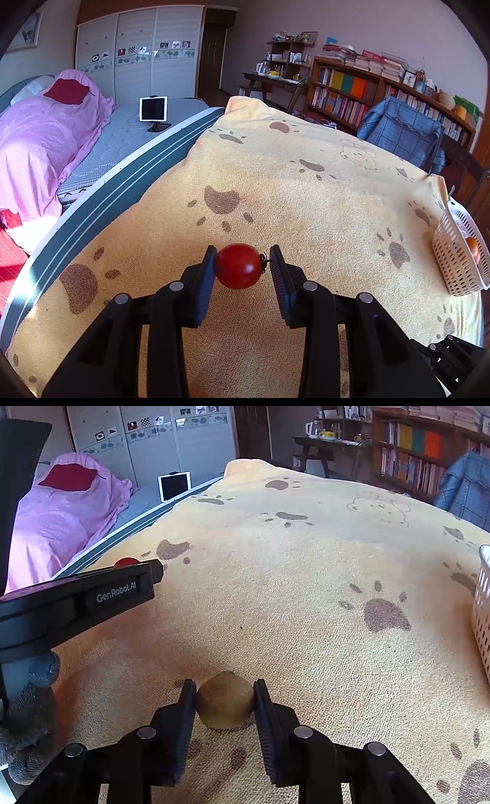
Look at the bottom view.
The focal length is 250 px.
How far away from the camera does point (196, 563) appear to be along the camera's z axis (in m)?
0.25

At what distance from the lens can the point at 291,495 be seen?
37.0 cm

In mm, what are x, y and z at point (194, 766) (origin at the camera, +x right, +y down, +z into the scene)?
(-26, 88, 111)

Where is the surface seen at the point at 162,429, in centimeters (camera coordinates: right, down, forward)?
(-108.6, -255.2, 269.3)

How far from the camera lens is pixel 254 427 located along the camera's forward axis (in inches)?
167.20

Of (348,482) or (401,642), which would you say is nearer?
(401,642)

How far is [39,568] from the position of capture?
0.81 m

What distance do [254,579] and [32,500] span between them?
153.4cm

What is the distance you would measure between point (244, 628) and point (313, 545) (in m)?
0.13

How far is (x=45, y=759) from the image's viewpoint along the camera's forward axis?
0.247ft

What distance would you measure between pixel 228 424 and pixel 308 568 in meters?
3.62

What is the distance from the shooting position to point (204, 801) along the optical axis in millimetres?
94

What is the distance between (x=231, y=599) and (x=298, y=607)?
0.06 metres

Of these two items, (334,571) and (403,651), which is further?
(334,571)

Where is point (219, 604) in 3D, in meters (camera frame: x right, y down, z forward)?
(-0.021, 0.000, 0.202)

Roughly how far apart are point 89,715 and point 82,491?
71.79 inches

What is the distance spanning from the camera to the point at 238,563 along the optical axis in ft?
0.79

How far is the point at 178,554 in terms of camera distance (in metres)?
0.27

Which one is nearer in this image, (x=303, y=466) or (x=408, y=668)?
(x=408, y=668)

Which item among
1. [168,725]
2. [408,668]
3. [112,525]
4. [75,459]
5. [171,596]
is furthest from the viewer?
[75,459]

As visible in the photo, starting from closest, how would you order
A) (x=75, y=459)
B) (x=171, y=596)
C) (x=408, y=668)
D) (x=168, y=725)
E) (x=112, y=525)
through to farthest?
(x=168, y=725) < (x=408, y=668) < (x=171, y=596) < (x=112, y=525) < (x=75, y=459)

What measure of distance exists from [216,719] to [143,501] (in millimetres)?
1937

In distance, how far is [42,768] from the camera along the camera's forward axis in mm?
71
